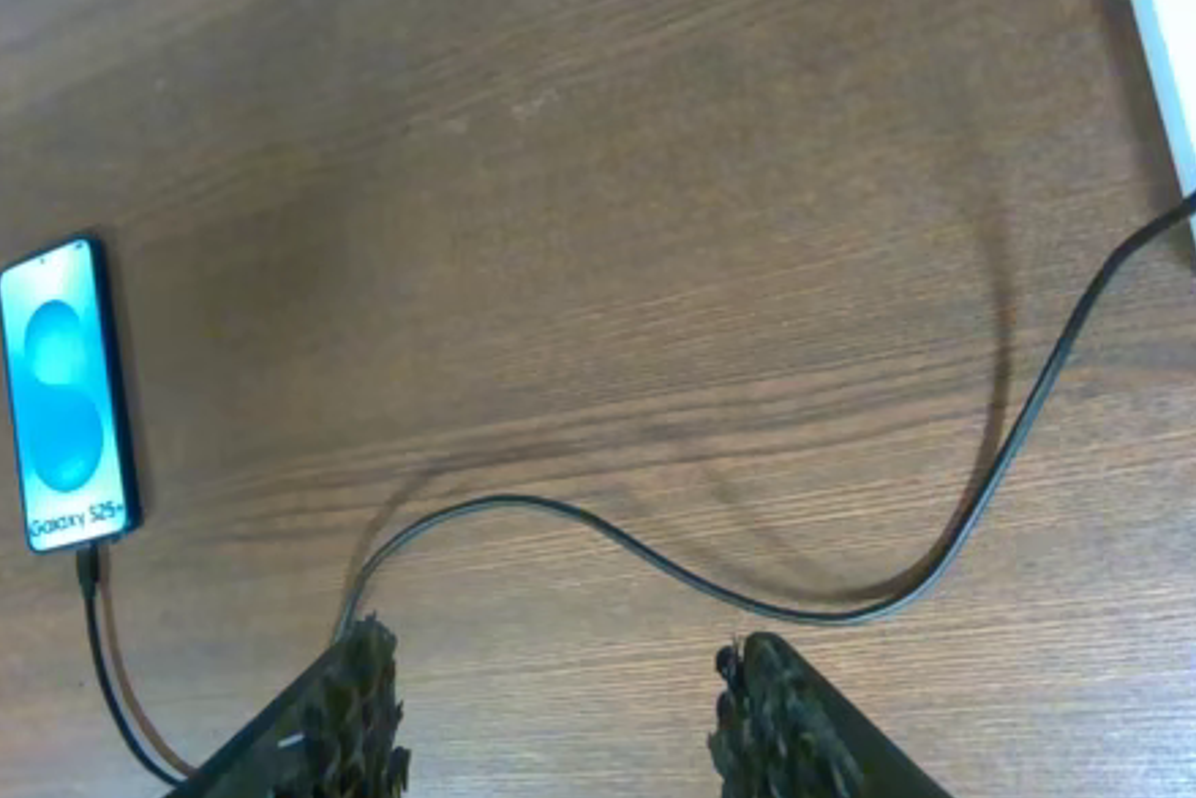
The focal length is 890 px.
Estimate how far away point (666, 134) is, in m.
0.367
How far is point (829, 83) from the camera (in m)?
0.346
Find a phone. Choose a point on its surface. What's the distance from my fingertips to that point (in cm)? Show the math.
Where the fingertips would meet: pixel (570, 670), depth ≈ 9.5 cm
Phone: pixel (55, 320), depth ≈ 47.1 cm
Forward = object depth - fingertip depth = 47.1 - 9.5 = 37.6 cm
Right of the fingertips ≈ -27.6 cm
Down from the fingertips ≈ -4.9 cm
Straight-line distance = sqrt(forward^2 + right^2 + down^2) = sqrt(37.6^2 + (-27.6)^2 + (-4.9)^2) = 46.9 cm
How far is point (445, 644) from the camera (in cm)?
38.4
